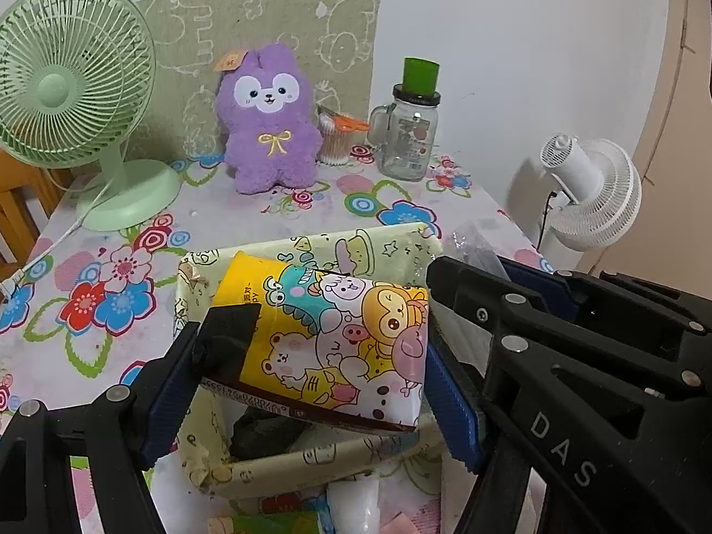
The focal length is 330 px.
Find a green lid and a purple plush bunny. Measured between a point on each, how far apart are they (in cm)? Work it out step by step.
Green lid: pixel (420, 72), depth ≈ 40.2 cm
Purple plush bunny: pixel (264, 99), depth ≈ 41.9 cm
Offset in the image plane ≈ 21.8 cm
Depth offset = 41.9 - 40.2 = 1.7 cm
Straight-line distance = √(offset in the image plane² + depth offset²) = √(21.8² + 1.7²) = 21.9 cm
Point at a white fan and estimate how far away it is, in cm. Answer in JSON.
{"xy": [585, 164], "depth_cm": 51.4}
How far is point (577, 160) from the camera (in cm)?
51.1
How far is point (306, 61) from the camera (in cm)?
48.3
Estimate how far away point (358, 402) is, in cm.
8.8
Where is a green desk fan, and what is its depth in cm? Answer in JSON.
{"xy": [65, 69], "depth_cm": 22.0}
